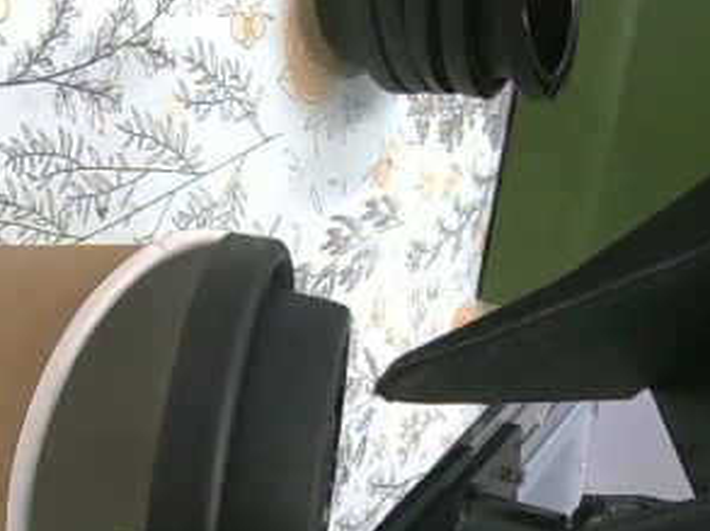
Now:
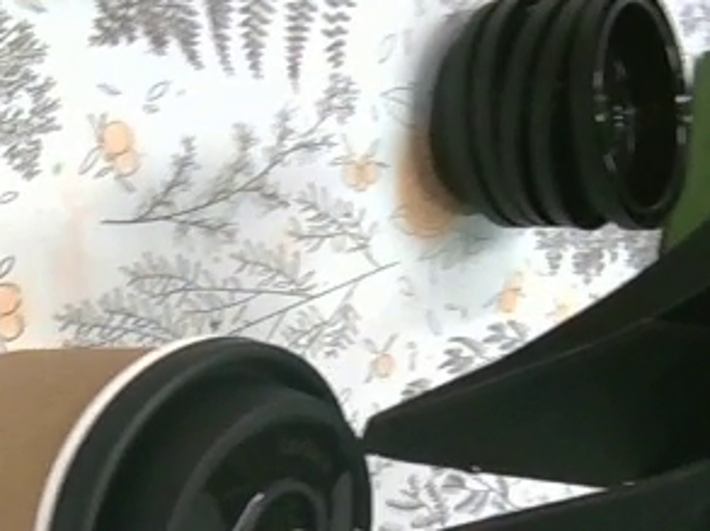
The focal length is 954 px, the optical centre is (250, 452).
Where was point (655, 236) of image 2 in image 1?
[507, 102]
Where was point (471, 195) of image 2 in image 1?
[362, 54]
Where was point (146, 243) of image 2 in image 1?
[23, 112]
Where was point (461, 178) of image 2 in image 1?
[353, 34]
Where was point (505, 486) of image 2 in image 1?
[376, 371]
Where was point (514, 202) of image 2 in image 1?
[413, 64]
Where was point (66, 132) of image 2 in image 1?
out of view
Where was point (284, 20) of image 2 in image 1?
out of view
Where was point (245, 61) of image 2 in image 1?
out of view
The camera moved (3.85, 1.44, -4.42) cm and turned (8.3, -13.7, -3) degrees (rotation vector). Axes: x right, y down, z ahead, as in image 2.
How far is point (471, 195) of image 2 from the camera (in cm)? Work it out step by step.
Match in image 1: (362, 54)
Lens distortion: small
With the camera's turn undone = (362, 54) rotated by (-8.3, 13.7, 3) degrees = (611, 202)
Parallax in x = 611 - 471 = 140 px
Pixels from centre = 611 - 250 = 361 px
Depth = (focal length × move right - pixels from centre × move ahead) / parallax = (954 × 3.85 - 361 × (-4.42)) / 140 = (3672.9 - (-1595.62)) / 140 = 5268.52 / 140 = 37.6 cm
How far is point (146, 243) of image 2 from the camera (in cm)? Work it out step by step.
Match in image 1: (23, 112)
Lens distortion: small
With the camera's turn undone = (23, 112) rotated by (-8.3, 13.7, 3) degrees = (273, 263)
Parallax in x = 273 - 146 = 127 px
Pixels from centre = 273 - 250 = 23 px
Depth = (focal length × move right - pixels from centre × move ahead) / parallax = (954 × 3.85 - 23 × (-4.42)) / 127 = (3672.9 - (-101.66)) / 127 = 3774.56 / 127 = 29.7 cm
